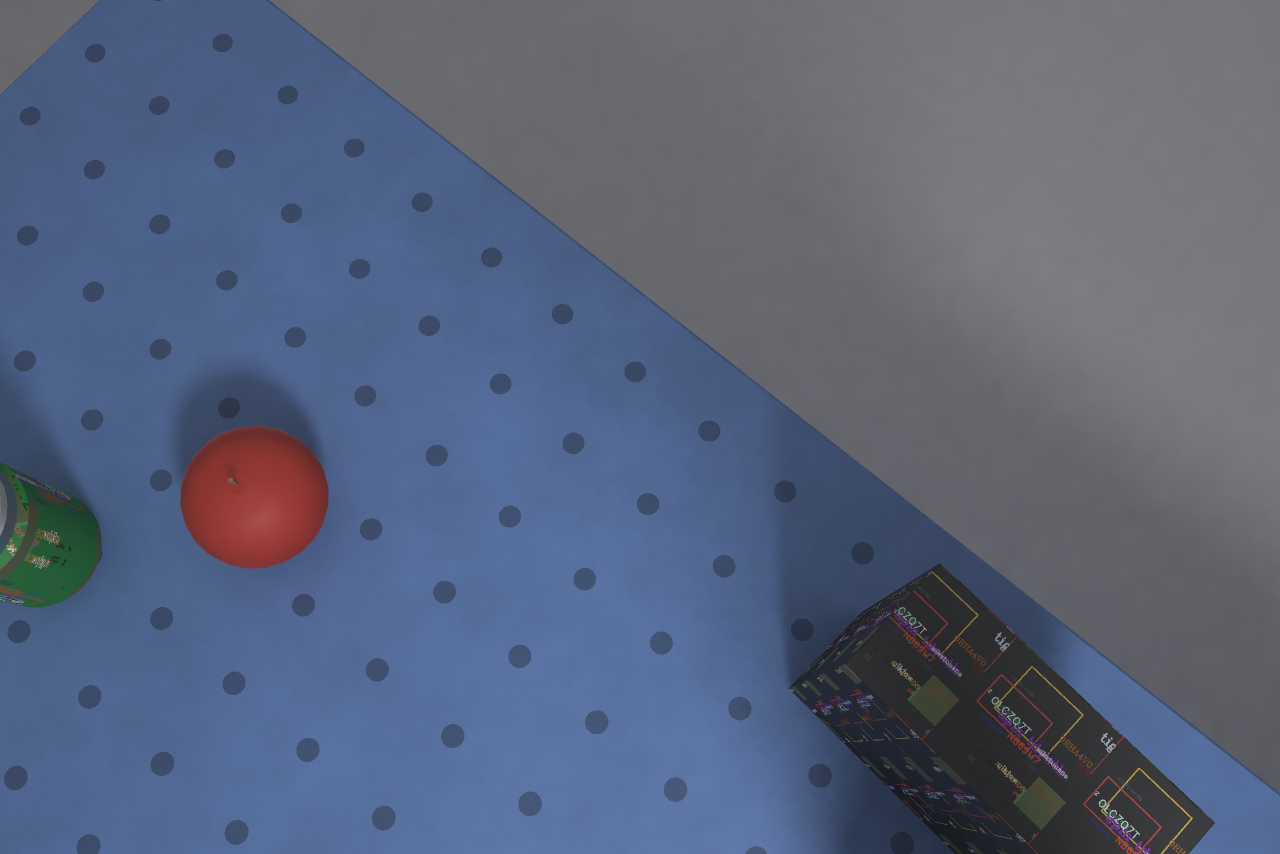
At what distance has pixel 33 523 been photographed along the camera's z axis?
2.259 ft

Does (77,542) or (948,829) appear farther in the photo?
(77,542)

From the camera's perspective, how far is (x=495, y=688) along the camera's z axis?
2.504 ft

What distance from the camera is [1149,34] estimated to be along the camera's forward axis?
1656 mm

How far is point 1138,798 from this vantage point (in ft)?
1.80

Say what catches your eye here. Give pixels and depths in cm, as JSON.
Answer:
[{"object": "box", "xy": [988, 733], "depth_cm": 55.6}]

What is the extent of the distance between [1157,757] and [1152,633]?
0.77 meters

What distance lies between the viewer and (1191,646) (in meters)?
1.47

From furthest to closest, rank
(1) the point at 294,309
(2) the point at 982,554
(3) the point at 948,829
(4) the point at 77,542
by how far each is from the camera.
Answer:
1. (2) the point at 982,554
2. (1) the point at 294,309
3. (4) the point at 77,542
4. (3) the point at 948,829

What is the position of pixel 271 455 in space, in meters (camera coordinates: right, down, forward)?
(-0.205, 0.016, 0.725)

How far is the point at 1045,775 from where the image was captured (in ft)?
1.81

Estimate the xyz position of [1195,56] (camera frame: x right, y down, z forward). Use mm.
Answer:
(701, -468, 1649)

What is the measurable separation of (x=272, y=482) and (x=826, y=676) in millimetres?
319

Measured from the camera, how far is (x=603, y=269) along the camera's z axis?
82.7cm

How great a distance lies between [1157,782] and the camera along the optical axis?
55.1cm

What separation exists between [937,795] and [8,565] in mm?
487

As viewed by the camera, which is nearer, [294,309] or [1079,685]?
[1079,685]

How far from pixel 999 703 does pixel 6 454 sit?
598 mm
